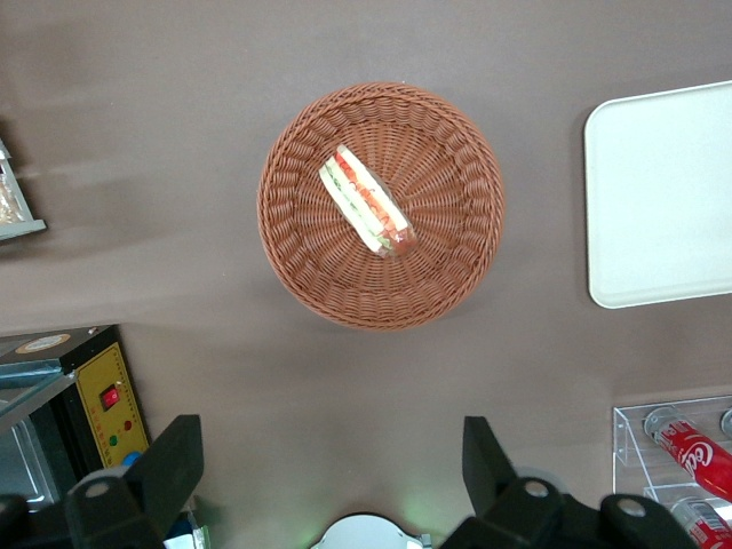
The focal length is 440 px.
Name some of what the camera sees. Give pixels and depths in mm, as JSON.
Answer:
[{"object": "cream tray", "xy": [663, 195], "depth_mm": 560}, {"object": "round reddish-brown basket", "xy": [299, 229], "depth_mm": 578}, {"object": "sandwich", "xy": [366, 200], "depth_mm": 481}]

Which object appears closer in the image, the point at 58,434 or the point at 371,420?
the point at 58,434

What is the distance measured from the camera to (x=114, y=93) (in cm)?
55.4

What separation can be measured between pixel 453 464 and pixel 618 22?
2.052ft

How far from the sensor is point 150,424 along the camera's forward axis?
2.221 feet

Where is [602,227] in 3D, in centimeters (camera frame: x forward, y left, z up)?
(57.3, -30.2, 6.9)

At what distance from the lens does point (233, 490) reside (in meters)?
0.70

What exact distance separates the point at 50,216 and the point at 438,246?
0.53m

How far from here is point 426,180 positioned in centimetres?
55.3

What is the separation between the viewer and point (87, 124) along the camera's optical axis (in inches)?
22.25

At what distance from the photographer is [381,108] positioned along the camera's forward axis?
1.684ft

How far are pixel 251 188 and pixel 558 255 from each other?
16.33 inches

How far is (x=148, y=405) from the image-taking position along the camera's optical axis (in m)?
0.67

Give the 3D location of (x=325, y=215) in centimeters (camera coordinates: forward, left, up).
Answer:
(57.2, 5.6, 8.4)

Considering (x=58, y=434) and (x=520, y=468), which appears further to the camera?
(x=520, y=468)

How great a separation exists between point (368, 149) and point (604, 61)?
29.8cm

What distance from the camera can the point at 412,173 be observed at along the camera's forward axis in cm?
55.1
